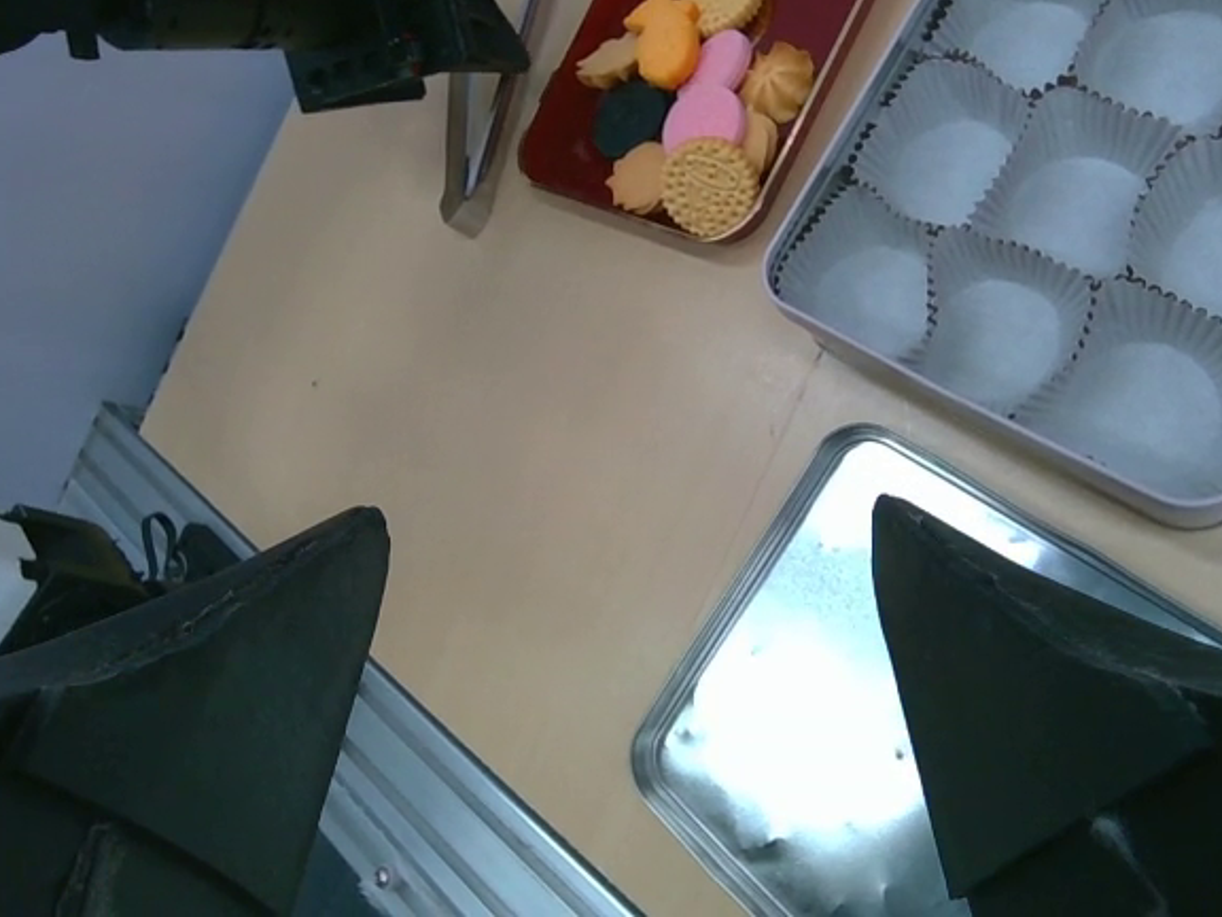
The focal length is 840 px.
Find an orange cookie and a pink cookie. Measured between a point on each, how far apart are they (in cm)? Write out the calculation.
Orange cookie: pixel (662, 24), depth ≈ 42.8 cm
Pink cookie: pixel (709, 111), depth ≈ 40.0 cm
Gap in the image plane ≈ 5.9 cm
Depth gap = 42.8 - 40.0 = 2.8 cm
Total distance = √(gap in the image plane² + depth gap²) = √(5.9² + 2.8²) = 6.5 cm
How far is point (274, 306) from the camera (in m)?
0.600
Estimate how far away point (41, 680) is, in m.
0.074
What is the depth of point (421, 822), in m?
0.425
